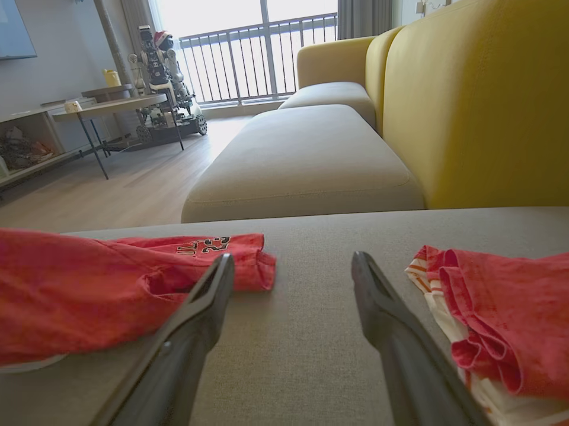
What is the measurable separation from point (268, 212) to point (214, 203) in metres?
0.123

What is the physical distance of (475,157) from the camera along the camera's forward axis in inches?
20.81

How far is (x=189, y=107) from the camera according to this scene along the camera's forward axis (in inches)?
109.14

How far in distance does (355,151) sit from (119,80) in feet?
8.817

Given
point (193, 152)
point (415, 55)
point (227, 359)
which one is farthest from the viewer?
point (193, 152)

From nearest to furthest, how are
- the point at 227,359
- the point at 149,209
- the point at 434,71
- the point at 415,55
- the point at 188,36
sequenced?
1. the point at 227,359
2. the point at 434,71
3. the point at 415,55
4. the point at 149,209
5. the point at 188,36

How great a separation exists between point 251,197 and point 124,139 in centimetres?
260.4

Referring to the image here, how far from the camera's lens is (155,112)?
2684 mm

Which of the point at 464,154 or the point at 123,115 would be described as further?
the point at 123,115

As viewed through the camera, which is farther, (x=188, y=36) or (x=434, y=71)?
(x=188, y=36)

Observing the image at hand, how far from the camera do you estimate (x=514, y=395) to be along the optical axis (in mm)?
162

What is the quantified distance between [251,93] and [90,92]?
1753 millimetres

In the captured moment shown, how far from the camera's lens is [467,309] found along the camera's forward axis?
22.1cm

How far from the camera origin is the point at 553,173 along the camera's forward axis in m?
0.491

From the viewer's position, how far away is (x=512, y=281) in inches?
9.15

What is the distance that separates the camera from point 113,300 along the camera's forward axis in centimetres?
25.4

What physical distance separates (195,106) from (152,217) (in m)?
1.905

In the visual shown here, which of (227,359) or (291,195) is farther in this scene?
(291,195)

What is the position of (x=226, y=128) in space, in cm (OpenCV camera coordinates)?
(-57.7, -85.8, 299.9)

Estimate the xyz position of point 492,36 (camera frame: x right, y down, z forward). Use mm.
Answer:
(330, -279, 452)

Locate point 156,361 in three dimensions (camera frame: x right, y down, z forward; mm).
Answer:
(-29, 34, 67)

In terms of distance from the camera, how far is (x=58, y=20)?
2340mm

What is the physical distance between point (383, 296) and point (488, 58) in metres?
0.554
